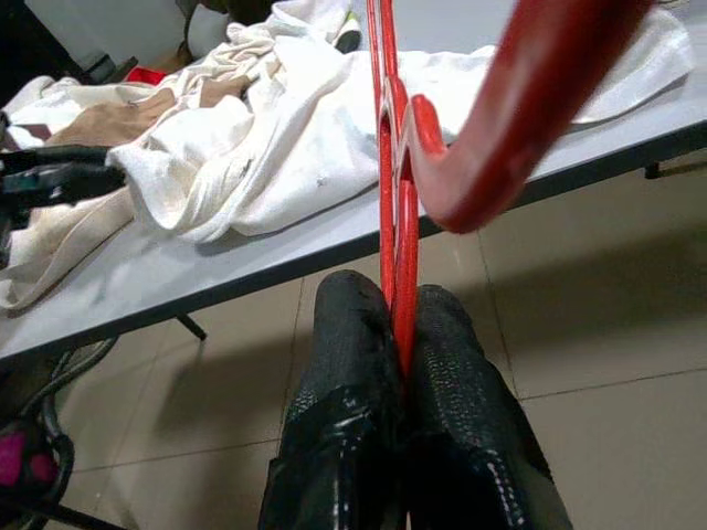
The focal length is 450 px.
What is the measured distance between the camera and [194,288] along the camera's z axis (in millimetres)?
300

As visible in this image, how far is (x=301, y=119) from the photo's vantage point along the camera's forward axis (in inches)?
11.26

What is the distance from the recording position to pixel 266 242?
0.297 m

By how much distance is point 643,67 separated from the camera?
25.0 centimetres

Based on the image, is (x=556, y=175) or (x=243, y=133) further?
(x=243, y=133)

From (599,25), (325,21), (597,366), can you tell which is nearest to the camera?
(599,25)

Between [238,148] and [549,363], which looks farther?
[549,363]

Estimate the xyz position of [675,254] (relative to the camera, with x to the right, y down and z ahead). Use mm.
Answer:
(631, -9, 870)

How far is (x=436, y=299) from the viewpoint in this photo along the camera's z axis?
82mm

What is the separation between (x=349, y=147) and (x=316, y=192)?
3.5cm

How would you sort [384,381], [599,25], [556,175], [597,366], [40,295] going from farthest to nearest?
[597,366] > [40,295] > [556,175] > [384,381] > [599,25]

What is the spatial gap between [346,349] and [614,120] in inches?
9.38

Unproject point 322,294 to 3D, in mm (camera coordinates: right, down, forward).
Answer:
(-6, 6, 81)

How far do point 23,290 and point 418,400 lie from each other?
47.4 centimetres

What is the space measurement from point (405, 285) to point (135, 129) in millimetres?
500

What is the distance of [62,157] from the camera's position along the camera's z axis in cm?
29.5

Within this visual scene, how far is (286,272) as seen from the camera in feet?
0.895

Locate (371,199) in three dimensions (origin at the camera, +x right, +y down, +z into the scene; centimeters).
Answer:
(1.1, -3.7, 27.9)

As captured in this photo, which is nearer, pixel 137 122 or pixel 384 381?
pixel 384 381

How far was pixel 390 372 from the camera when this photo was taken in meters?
0.063

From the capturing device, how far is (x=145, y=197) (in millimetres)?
301

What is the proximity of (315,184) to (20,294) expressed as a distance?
0.325 m

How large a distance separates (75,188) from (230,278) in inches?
4.67
